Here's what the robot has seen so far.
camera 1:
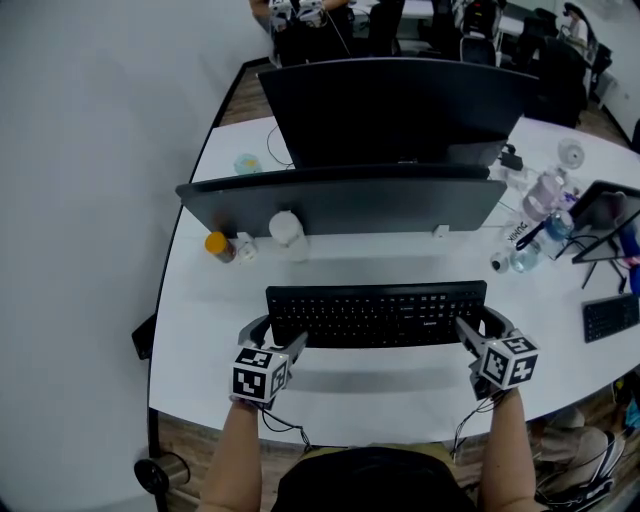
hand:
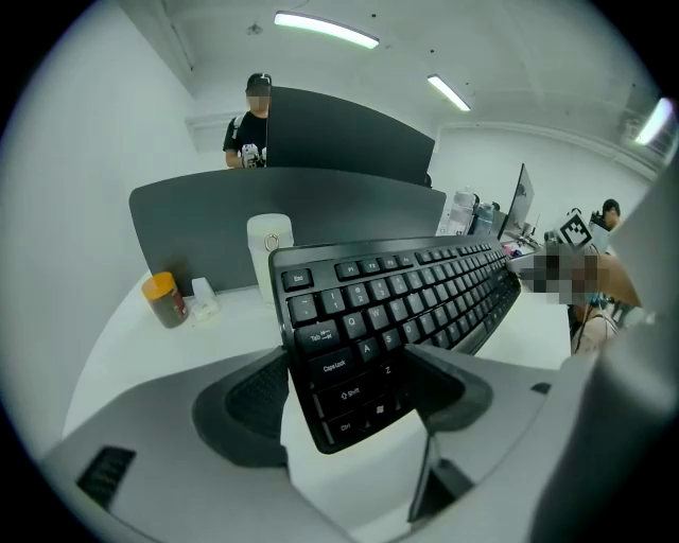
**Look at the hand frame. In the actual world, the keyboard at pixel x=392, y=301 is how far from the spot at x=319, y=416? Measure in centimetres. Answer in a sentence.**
The straight-line distance between the keyboard at pixel x=392, y=301 and the spot at x=319, y=416 is 9.1 centimetres.

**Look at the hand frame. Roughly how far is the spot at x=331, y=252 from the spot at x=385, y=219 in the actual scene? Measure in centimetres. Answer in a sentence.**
The 3D distance between the spot at x=331, y=252 and the spot at x=385, y=219 comes to 32.4 centimetres.

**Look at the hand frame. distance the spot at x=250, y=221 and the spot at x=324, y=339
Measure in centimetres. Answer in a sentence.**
The estimated distance from the spot at x=324, y=339 to the spot at x=250, y=221 is 21.5 centimetres.

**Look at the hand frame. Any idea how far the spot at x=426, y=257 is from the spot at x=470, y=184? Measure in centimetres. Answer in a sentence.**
The Euclidean distance from the spot at x=426, y=257 to the spot at x=470, y=184 measures 474.5 centimetres.

